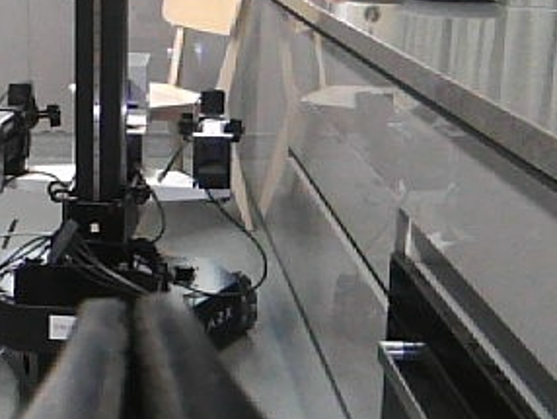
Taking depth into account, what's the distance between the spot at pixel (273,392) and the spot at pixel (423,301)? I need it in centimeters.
roughly 80.8 cm
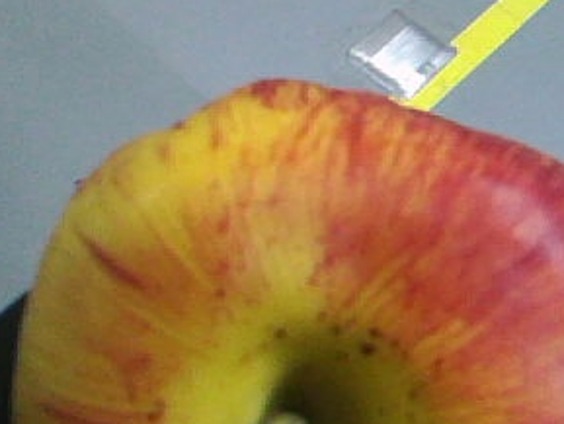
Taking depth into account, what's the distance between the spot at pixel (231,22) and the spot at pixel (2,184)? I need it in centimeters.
roughly 37.8 cm
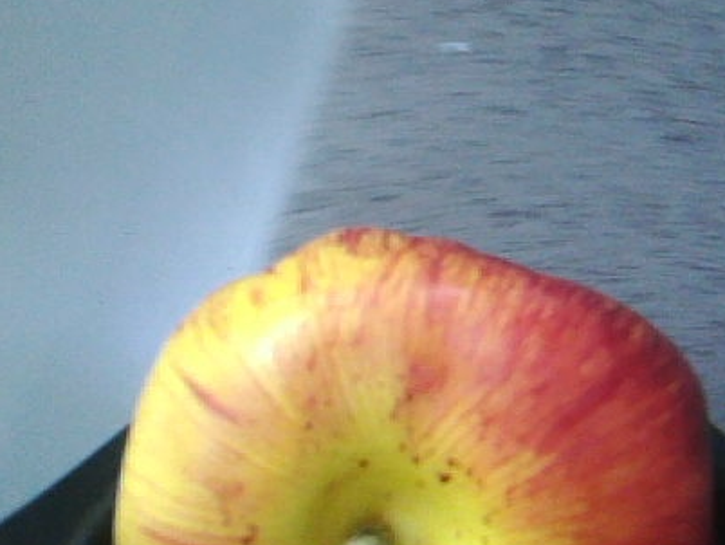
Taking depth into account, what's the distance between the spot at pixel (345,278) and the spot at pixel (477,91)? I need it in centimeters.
roughly 17.5 cm
